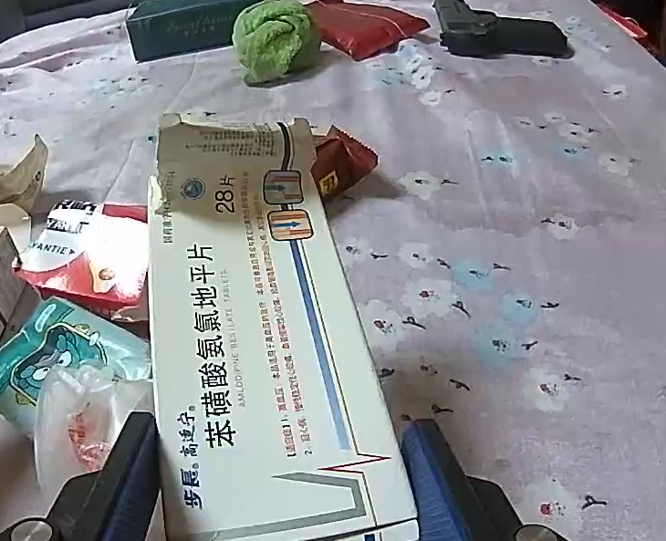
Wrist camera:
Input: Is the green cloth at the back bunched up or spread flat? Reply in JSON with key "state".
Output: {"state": "bunched up"}
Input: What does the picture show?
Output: A gripper is around a white box with Chinese text, above a pale floral cloth with packets, a bunched green cloth and a black gun-shaped object on it.
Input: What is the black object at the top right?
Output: It looks like a black handgun, possibly a toy.
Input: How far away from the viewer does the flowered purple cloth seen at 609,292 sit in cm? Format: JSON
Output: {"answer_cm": 22.9}
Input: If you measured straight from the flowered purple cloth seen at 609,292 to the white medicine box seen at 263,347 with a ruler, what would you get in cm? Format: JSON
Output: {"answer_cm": 17.4}
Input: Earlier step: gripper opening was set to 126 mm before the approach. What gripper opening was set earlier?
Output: 126 mm
